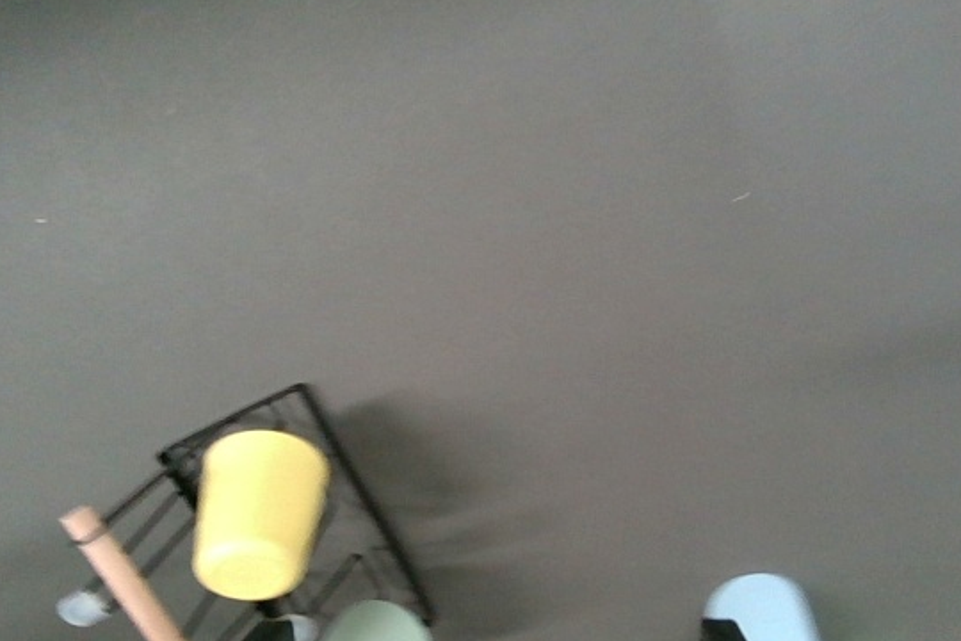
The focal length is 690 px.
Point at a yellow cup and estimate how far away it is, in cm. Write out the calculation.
Position in the image: (262, 478)
Opposite edges: (250, 599), (271, 431)
Size in pixels = √((271 − 250)² + (599 − 431)²) = 169 px
Real size ≈ 10.6 cm
Depth = focal length × real size / size in pixels = 690 × 10.6 / 169 = 43.3 cm
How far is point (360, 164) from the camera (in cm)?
46.4
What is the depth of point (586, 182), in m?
0.464
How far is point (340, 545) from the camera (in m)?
0.560
